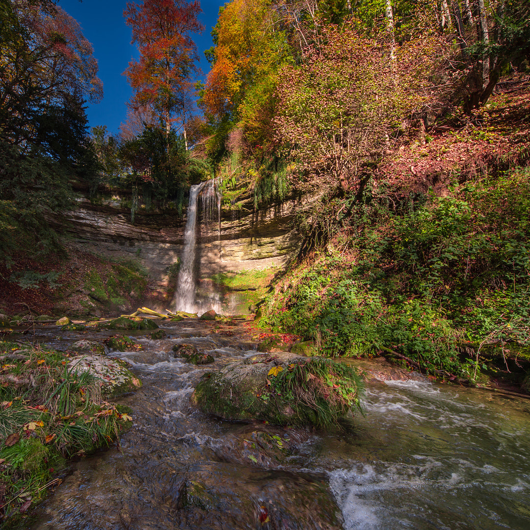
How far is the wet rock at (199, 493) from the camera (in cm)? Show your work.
Edge pixels: (179, 497), (215, 497)
Physical size ≈ 29.2 cm
Apparent size = 215 − 179 = 36 px
Focal length ≈ 260 px
Depth = focal length × physical size / apparent size = 260 × 29.2 / 36 = 210.9 cm
